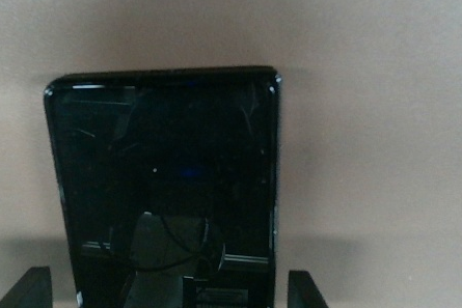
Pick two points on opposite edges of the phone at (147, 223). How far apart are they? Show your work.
True size: about 6.8 cm
Opposite edges: (65, 223), (275, 223)
Size in pixels = 275 - 65 = 210 px
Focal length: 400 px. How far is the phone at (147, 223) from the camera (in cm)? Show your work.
Depth = focal length * true size / size in pixels = 400 * 6.8 / 210 = 13.0 cm
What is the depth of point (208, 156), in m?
0.122
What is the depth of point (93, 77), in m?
0.120
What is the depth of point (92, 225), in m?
0.131
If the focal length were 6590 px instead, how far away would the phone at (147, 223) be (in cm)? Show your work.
Depth = focal length * true size / size in pixels = 6590 * 6.8 / 210 = 213.4 cm
